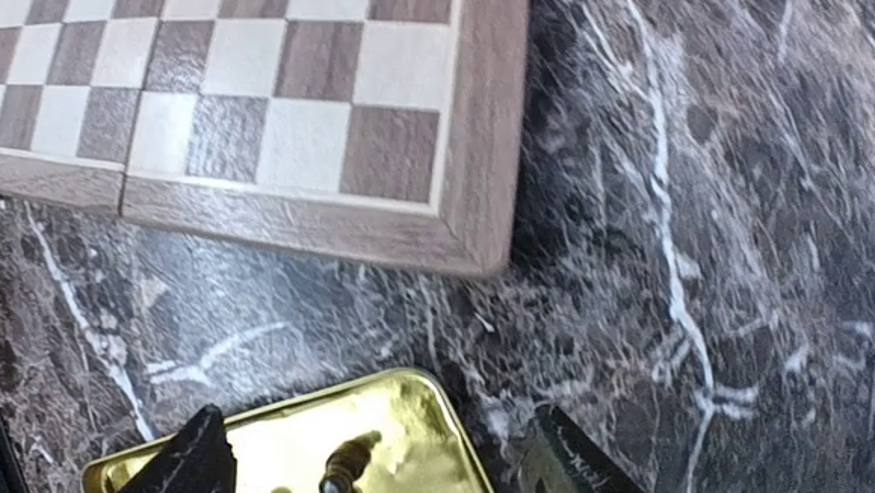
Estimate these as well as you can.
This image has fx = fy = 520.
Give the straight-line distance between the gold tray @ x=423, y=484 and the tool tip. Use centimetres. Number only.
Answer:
10.9
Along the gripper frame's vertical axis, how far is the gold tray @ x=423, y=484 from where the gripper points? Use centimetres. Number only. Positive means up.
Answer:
-9.8
